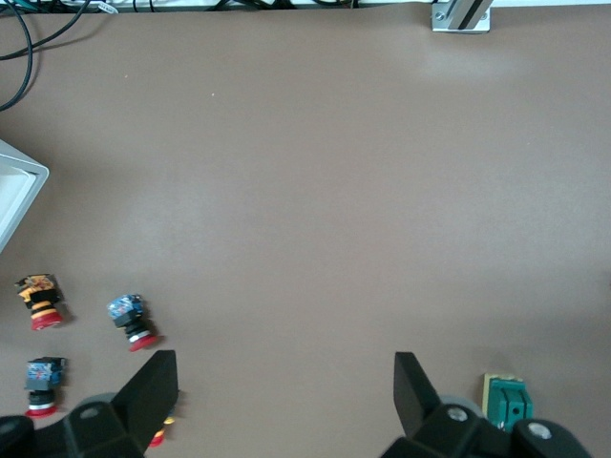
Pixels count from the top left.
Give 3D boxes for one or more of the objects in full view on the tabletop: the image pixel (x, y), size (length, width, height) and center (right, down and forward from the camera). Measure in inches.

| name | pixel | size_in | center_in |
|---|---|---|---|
| orange black toy figure | [39, 293] | [3.0, 1.3, 1.5] | [-15.0, 4.1, 21.1] |

